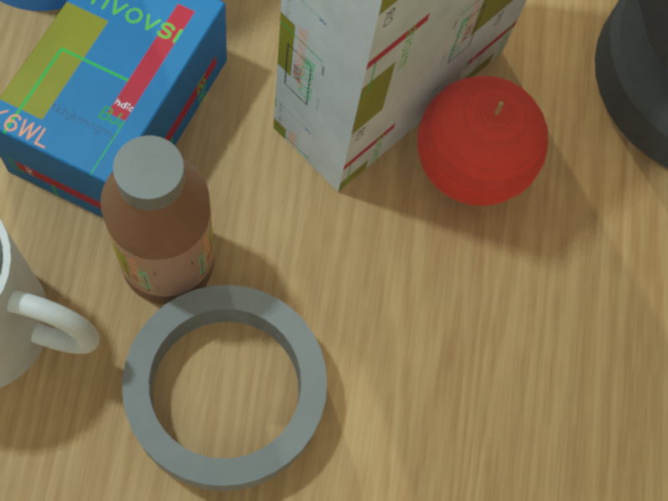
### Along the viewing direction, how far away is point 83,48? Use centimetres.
51.0 centimetres

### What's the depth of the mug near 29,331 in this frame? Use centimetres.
48.3 centimetres

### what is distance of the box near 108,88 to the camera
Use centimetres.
50.3 centimetres

